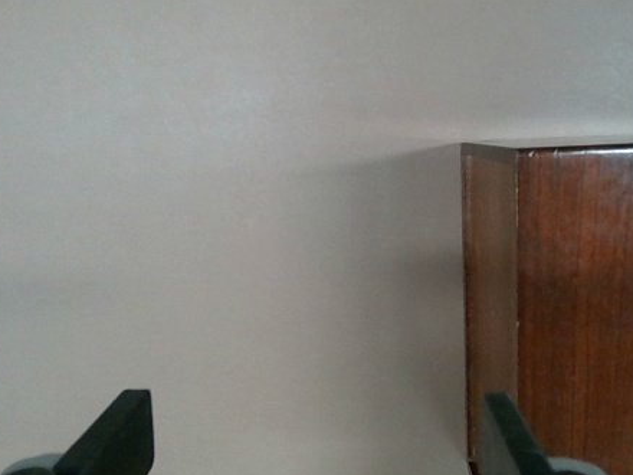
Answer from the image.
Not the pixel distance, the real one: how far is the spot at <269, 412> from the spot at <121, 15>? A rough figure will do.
I'd say 44 centimeters.
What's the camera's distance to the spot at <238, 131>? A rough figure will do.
Estimated at 56 centimeters.
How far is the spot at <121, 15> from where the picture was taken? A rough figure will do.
About 55 centimeters.
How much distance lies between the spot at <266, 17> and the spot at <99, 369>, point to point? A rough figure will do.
~41 centimeters
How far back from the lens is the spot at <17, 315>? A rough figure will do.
62 centimeters.
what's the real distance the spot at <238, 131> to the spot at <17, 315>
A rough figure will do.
It comes to 31 centimeters.
